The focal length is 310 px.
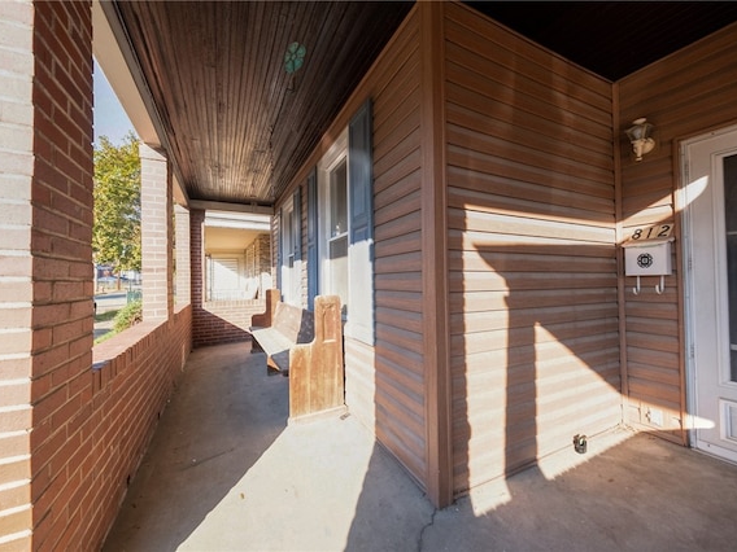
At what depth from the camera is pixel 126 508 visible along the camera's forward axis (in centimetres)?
176

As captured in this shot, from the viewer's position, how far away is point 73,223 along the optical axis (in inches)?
49.0

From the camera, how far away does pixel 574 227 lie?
8.13ft

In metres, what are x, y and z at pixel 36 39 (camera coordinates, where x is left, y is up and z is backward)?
(1.13, 0.81, -1.02)

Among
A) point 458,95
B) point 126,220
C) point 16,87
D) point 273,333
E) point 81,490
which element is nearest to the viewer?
point 16,87

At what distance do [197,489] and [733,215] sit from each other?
160 inches

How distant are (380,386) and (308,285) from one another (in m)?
2.27

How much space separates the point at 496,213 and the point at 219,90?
8.56ft

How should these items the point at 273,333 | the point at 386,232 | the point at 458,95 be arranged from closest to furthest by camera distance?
the point at 458,95
the point at 386,232
the point at 273,333

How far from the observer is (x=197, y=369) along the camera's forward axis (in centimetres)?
456

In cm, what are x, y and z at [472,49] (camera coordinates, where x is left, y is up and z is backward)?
(-65, 143, -199)

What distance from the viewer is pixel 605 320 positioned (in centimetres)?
266

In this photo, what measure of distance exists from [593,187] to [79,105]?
335 centimetres

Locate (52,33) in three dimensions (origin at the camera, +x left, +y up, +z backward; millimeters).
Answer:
(1192, 916, -1122)

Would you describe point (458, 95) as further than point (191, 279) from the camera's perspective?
No

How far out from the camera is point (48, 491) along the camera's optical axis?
3.45 ft

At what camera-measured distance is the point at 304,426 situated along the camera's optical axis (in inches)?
110

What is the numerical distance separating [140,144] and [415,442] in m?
3.92

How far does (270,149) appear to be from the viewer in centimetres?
414

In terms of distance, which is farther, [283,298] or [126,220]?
[126,220]

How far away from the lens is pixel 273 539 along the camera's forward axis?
1592mm

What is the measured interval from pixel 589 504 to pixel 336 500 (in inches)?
58.5

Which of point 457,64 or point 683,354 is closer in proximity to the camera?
point 457,64
